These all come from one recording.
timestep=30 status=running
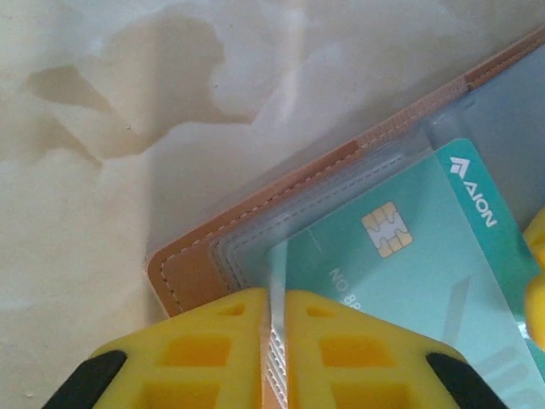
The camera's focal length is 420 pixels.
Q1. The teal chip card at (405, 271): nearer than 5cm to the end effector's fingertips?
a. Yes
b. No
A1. a

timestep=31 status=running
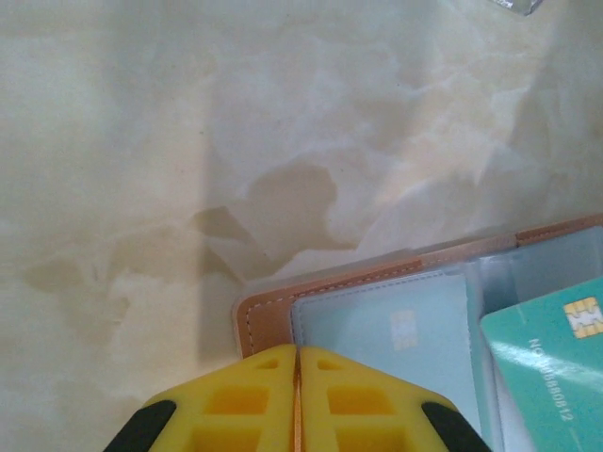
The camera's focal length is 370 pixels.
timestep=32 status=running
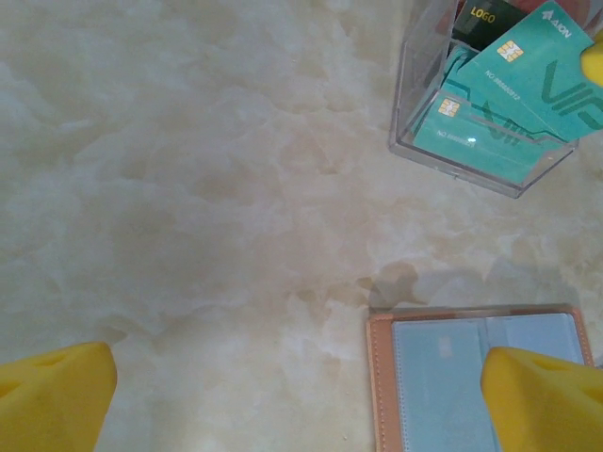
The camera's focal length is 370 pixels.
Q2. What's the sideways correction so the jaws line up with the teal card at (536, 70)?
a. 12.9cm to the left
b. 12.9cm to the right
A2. b

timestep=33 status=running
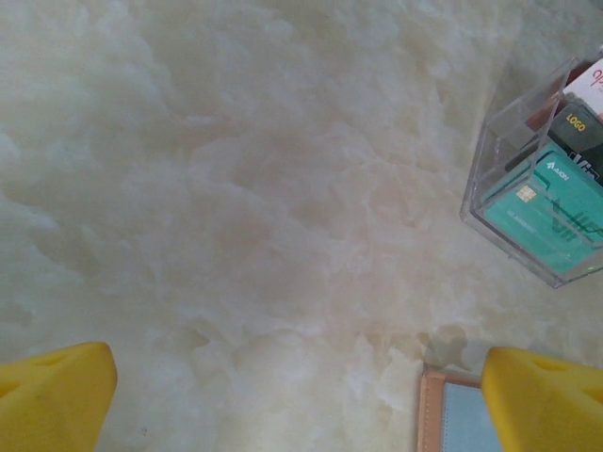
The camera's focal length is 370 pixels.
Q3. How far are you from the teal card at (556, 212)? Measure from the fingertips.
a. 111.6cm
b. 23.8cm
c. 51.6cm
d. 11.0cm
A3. b

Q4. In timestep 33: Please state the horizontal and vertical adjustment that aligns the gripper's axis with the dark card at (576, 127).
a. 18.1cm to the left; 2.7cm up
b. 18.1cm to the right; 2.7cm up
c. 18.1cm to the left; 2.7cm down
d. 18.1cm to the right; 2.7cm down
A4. b

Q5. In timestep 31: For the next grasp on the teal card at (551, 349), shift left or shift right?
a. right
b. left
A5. a

